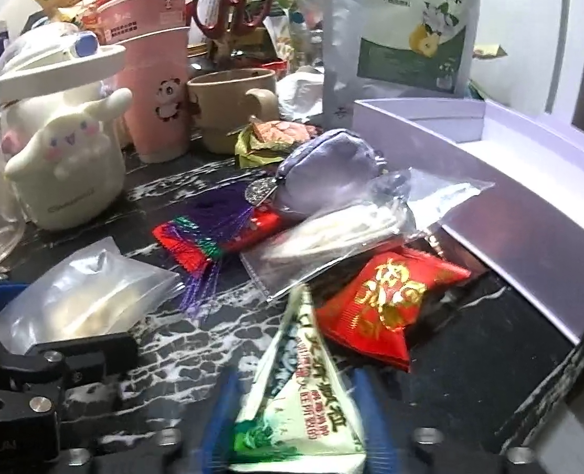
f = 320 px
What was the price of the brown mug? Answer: The photo cannot show that
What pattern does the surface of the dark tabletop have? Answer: The dark tabletop has white, marble-like veining.
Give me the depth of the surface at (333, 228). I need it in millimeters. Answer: 138
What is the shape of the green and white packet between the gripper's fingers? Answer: Triangular, like a pyramid
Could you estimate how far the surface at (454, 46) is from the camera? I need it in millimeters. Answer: 286
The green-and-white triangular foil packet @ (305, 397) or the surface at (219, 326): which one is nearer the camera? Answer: green-and-white triangular foil packet @ (305, 397)
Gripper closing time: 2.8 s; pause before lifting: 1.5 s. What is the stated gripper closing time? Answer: The stated gripper closing time is 2.8 s.
